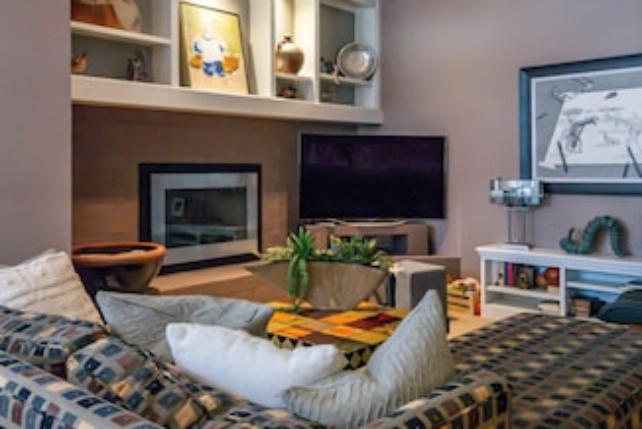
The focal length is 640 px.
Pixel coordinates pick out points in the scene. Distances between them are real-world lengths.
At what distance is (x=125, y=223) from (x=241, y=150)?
117 cm

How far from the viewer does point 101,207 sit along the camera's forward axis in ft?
13.5

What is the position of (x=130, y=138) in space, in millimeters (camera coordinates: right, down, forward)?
(-1261, -506, 4279)

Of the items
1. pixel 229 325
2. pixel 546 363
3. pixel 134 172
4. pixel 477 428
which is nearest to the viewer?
pixel 477 428

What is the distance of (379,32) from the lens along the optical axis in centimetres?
569

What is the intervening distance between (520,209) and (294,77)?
2014mm

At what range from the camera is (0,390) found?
1.31m

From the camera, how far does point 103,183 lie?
4125 millimetres

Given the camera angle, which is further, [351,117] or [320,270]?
[351,117]

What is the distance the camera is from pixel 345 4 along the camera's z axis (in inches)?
222

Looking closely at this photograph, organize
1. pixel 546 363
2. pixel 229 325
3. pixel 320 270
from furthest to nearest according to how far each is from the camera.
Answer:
pixel 320 270 > pixel 546 363 > pixel 229 325

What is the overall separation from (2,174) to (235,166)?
85.0 inches

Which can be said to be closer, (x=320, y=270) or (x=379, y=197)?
(x=320, y=270)

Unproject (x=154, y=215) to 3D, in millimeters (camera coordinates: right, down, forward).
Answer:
(-1135, 5, 4406)

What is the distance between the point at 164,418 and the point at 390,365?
1.49 feet

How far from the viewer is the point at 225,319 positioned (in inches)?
66.1

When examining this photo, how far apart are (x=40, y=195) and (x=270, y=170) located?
2375 millimetres

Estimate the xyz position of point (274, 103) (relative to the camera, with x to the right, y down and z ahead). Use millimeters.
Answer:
(-333, -807, 4639)

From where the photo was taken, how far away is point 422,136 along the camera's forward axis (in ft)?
17.5

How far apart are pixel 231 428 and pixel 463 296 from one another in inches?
159

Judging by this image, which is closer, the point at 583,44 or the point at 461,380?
the point at 461,380

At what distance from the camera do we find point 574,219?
4.62m

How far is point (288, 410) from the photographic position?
1.28m
